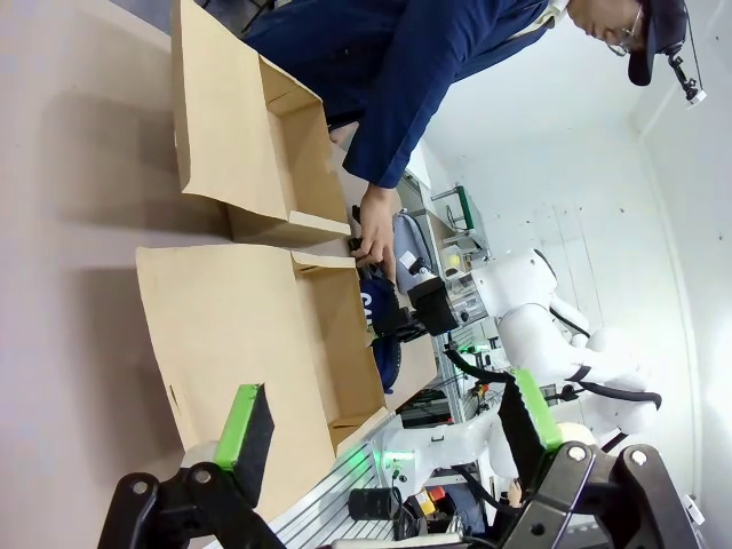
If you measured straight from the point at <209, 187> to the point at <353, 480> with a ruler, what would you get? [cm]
79.1
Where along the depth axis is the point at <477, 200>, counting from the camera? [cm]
352.8
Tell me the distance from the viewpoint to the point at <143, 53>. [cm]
39.6
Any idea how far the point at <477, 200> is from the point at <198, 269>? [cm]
346.2
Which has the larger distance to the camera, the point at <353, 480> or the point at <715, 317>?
point at <715, 317>
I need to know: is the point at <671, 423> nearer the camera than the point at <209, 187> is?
No.
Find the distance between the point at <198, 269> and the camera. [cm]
32.9
